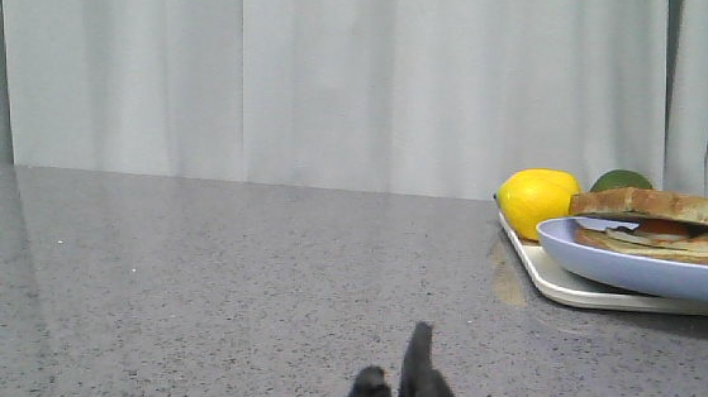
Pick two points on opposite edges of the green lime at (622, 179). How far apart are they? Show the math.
Real size: about 5.2 cm
Opposite edges: (595, 181), (646, 178)
Size in pixels = sqrt((646 - 595)^2 + (181 - 178)^2) = 51 px
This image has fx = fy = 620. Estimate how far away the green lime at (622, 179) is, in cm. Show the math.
Distance from the camera = focal length * real size / size in pixels = 620 * 5.2 / 51 = 63.2 cm
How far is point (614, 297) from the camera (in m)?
0.44
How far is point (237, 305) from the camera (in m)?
0.42
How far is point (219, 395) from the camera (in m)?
0.31
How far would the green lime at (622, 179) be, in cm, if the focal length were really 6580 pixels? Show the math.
Distance from the camera = focal length * real size / size in pixels = 6580 * 5.2 / 51 = 670.9 cm
